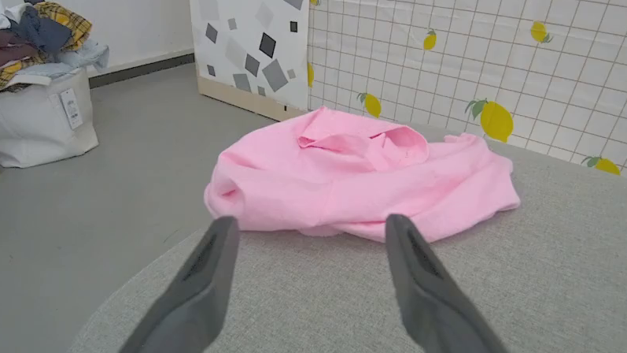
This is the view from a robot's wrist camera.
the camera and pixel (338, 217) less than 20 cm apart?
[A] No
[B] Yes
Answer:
A
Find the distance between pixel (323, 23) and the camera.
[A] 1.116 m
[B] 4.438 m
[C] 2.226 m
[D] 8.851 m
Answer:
A
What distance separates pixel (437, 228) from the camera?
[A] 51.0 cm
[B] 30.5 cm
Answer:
B
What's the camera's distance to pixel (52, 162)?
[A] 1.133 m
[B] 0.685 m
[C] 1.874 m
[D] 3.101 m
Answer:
A
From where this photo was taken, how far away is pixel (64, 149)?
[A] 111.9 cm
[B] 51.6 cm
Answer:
A
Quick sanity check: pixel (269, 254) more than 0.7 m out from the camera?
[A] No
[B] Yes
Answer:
A
